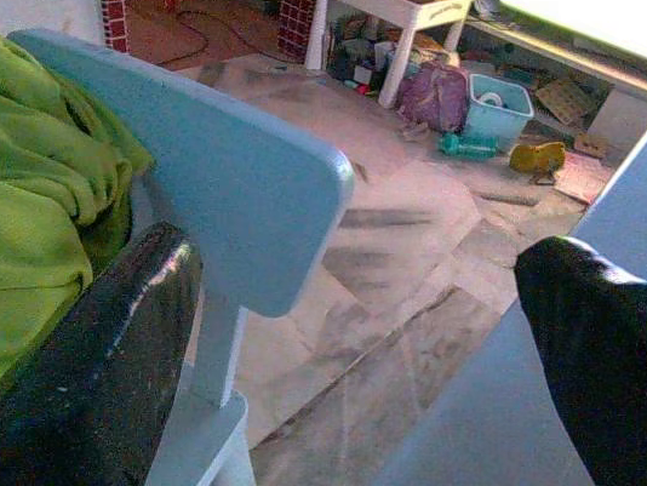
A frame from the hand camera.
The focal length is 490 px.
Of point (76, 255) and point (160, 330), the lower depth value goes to point (160, 330).
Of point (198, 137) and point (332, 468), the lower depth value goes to point (198, 137).
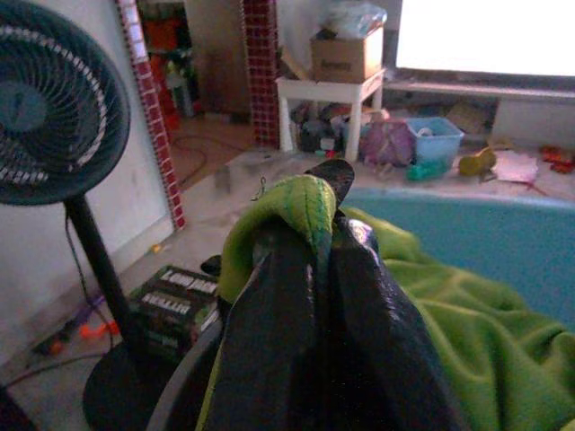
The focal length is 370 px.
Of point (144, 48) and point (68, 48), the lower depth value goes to point (68, 48).
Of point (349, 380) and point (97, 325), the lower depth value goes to point (349, 380).
